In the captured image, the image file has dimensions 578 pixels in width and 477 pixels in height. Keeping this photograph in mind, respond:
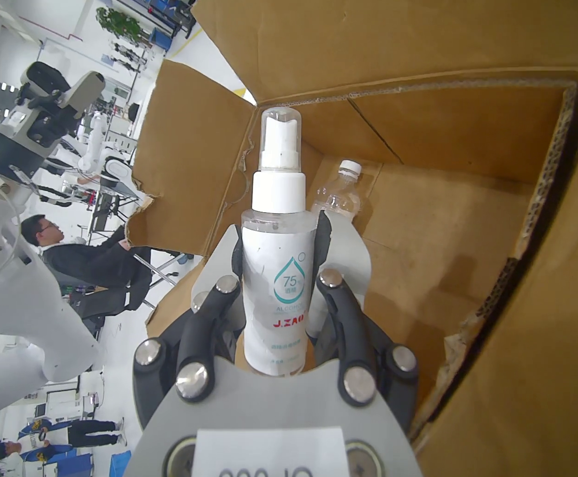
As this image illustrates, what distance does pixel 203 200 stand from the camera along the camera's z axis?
30.0 cm

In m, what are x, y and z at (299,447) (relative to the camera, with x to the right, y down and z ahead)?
(0.002, 0.051, 0.053)

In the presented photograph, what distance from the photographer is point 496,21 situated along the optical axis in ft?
0.30

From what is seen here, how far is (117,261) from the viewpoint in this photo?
158.4 cm

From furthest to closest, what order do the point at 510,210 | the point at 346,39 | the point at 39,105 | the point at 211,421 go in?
1. the point at 39,105
2. the point at 510,210
3. the point at 346,39
4. the point at 211,421

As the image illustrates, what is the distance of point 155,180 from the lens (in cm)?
26.4

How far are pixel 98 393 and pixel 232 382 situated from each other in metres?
5.31

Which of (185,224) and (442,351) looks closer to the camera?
(442,351)

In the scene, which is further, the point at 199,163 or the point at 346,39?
the point at 199,163

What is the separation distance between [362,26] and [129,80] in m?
7.53

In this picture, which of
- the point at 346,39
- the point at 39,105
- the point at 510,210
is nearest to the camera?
the point at 346,39

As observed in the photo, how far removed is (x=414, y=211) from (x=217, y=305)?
27.9 centimetres

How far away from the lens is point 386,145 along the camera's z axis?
0.851 ft

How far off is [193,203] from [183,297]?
0.409 feet

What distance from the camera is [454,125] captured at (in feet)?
0.56

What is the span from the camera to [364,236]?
324 millimetres

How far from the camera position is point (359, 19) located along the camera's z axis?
12.9 cm

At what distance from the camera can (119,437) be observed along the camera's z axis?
253.8 centimetres

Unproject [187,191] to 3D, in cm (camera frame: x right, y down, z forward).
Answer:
(-13.7, -6.2, 28.5)

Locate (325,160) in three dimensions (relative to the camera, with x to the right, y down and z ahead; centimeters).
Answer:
(6.1, -13.7, 38.9)

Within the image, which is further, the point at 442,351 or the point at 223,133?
the point at 223,133

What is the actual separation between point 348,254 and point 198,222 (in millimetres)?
262

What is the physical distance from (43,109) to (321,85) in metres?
0.38
